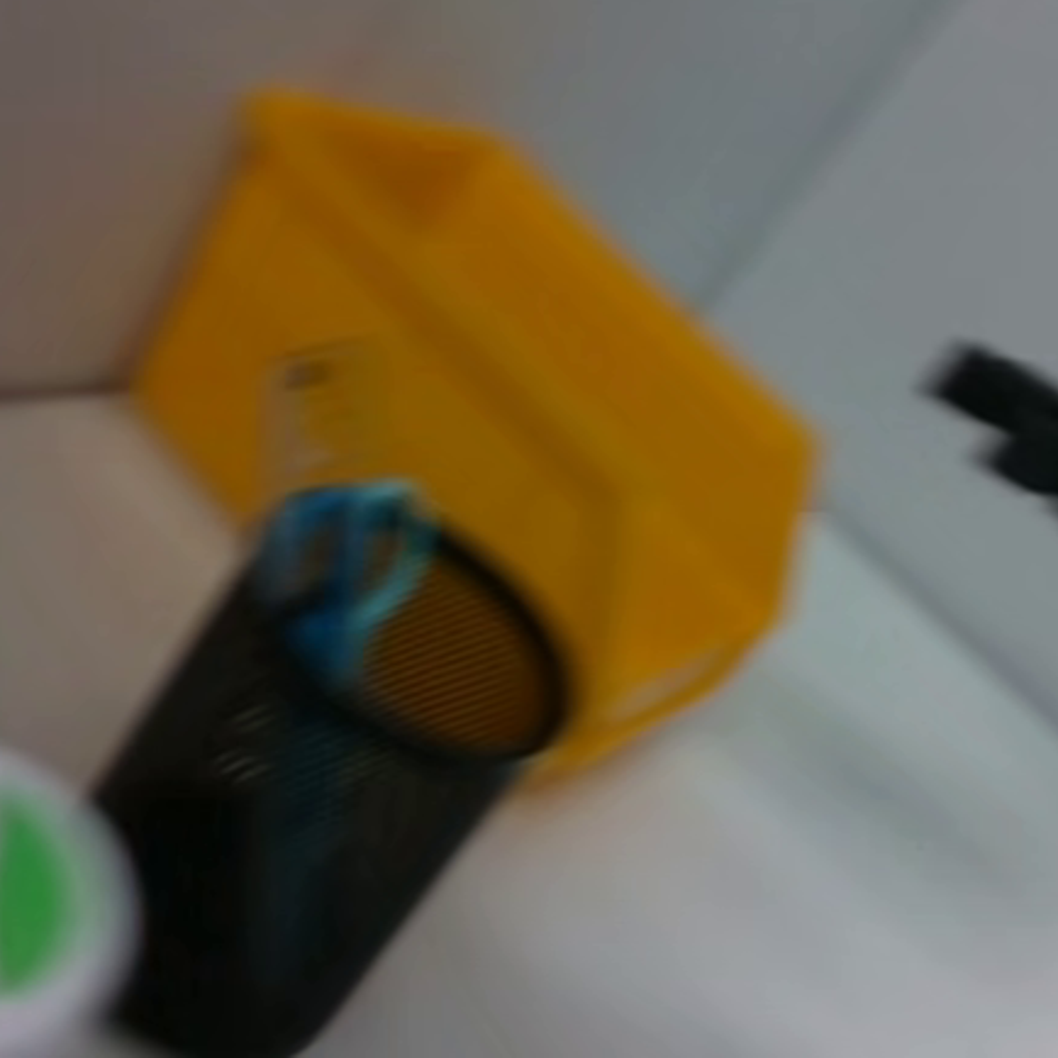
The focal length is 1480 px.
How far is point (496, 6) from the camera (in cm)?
52.3
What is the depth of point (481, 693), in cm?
35.7
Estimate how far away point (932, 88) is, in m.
0.794
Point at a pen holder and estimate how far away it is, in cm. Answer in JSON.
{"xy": [303, 839], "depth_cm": 30.5}
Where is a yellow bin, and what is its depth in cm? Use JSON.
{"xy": [498, 422], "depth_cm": 43.5}
